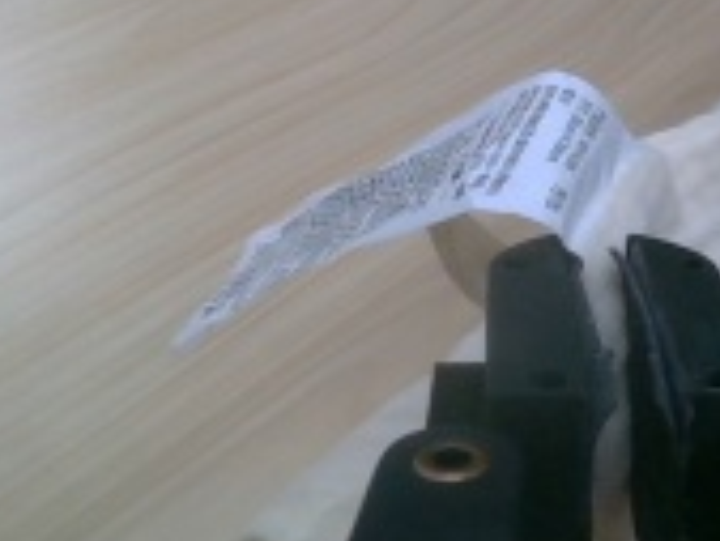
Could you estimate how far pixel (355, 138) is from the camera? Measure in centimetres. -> 32.0 cm
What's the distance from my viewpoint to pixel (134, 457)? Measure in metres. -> 0.232 m
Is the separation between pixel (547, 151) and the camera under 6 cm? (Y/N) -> N
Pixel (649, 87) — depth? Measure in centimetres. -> 35.5 cm
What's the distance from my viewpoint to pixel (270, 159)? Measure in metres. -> 0.309 m
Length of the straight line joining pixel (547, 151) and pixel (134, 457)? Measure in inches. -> 6.1 in
